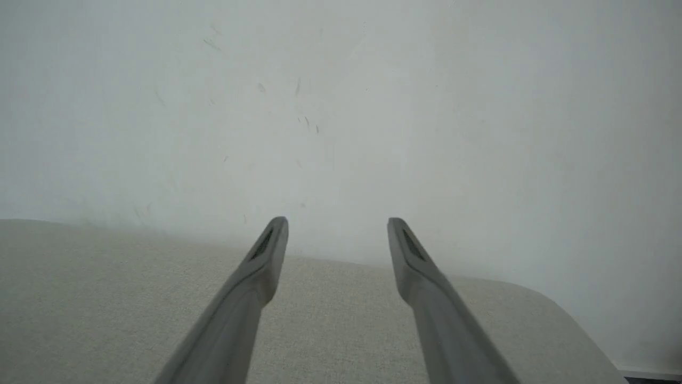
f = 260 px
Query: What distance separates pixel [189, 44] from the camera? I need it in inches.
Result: 17.1
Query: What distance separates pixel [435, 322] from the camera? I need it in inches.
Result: 2.5
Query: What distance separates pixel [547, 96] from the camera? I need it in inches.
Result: 15.4
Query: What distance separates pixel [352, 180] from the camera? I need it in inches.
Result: 19.3
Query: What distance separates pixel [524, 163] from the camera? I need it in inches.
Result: 17.1
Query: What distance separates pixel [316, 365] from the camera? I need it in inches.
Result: 9.9
